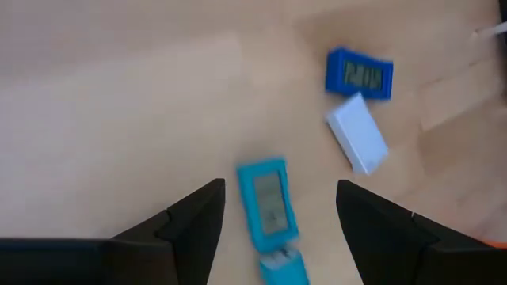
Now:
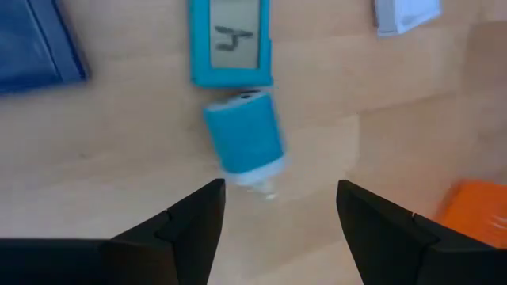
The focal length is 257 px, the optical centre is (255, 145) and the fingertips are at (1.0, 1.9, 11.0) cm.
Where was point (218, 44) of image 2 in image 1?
[264, 218]
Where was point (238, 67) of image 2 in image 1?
[278, 229]
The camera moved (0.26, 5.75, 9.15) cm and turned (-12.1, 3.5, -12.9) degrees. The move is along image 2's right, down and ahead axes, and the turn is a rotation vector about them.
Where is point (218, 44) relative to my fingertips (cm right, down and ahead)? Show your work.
Match in image 1: (264, 218)
Lens distortion: small
Without the rotation = (264, 218) rotated by (12.1, -3.5, 12.9) degrees = (238, 161)
Parallax in y = 161 − 44 = 117 px
Pixels from centre = 161 − 145 = 16 px
Depth = (focal length × move down − pixels from centre × move ahead) / parallax = (257 × 5.75 − 16 × 9.15) / 117 = (1477.75 − 146.4) / 117 = 1331.35 / 117 = 11.4 cm
Right of the camera = (x − centre x) × depth / focal length = (218 − 255) × 11.4 / 257 = -1.6 cm
Down from the camera = (y − centre y) × depth / focal length = (44 − 145) × 11.4 / 257 = -4.5 cm
From the fingertips = (right, down, depth) − fingertips = (-1.6, -4.5, 11.4) − (1.0, 1.9, 11.0) = (-2.6, -6.4, 0.4) cm
Between the fingers? no
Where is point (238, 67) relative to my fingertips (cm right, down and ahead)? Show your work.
Match in image 1: (278, 229)
Lens distortion: small
Without the rotation = (278, 229) rotated by (12.1, -3.5, 12.9) degrees = (249, 173)
Parallax in y = 173 − 67 = 106 px
Pixels from centre = 173 − 145 = 28 px
Depth = (focal length × move down − pixels from centre × move ahead) / parallax = (257 × 5.75 − 28 × 9.15) / 106 = (1477.75 − 256.2) / 106 = 1221.55 / 106 = 11.5 cm
Right of the camera = (x − centre x) × depth / focal length = (238 − 255) × 11.5 / 257 = -0.8 cm
Down from the camera = (y − centre y) × depth / focal length = (67 − 145) × 11.5 / 257 = -3.5 cm
From the fingertips = (right, down, depth) − fingertips = (-0.8, -3.5, 11.5) − (1.0, 1.9, 11.0) = (-1.8, -5.4, 0.5) cm
Between the fingers? no
